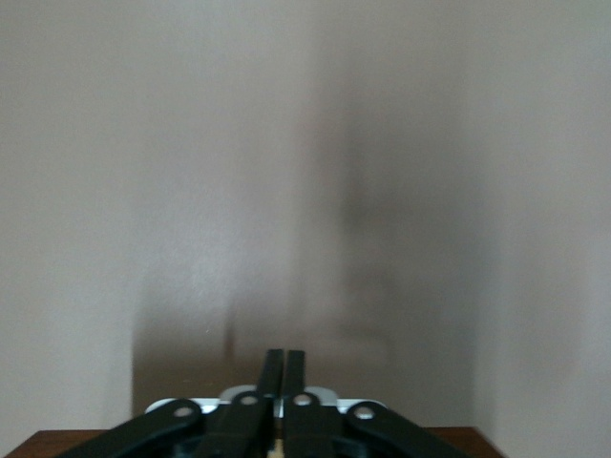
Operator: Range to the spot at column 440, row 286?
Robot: Around 0.385 m.
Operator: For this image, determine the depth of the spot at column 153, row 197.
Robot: Around 0.366 m.
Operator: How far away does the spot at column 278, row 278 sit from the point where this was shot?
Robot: Around 0.375 m.
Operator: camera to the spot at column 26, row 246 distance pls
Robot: Around 0.350 m.
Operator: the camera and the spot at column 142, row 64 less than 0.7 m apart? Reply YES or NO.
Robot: YES.
